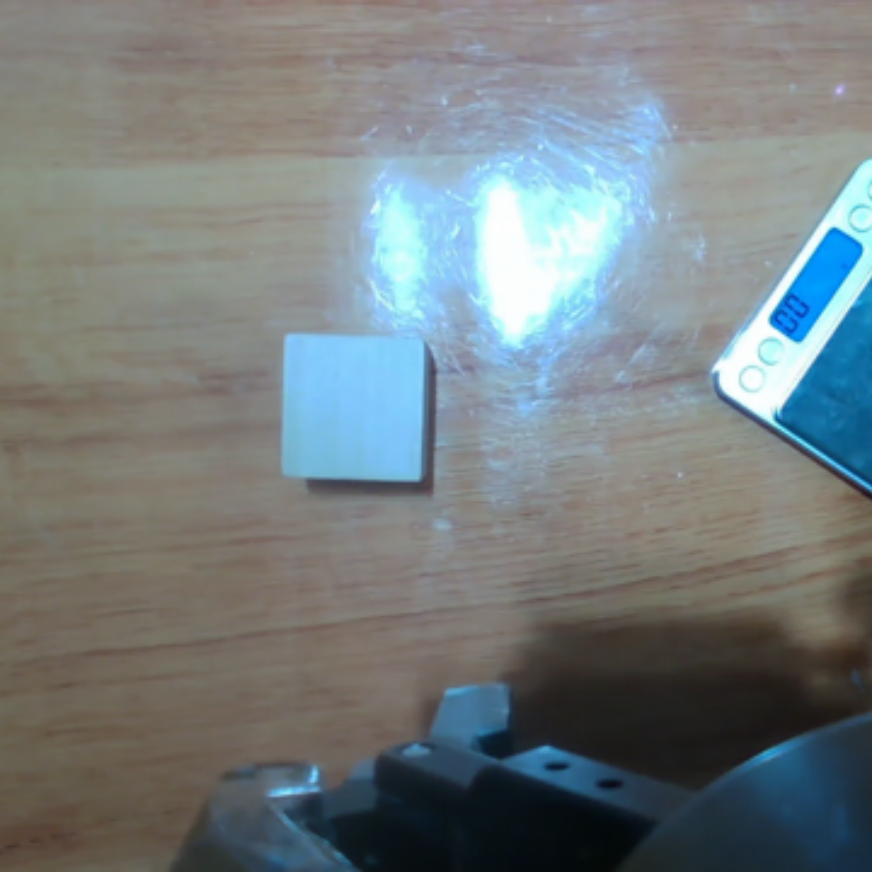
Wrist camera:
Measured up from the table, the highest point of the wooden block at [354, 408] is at 4.7 cm.
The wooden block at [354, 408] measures 5.0 cm across.
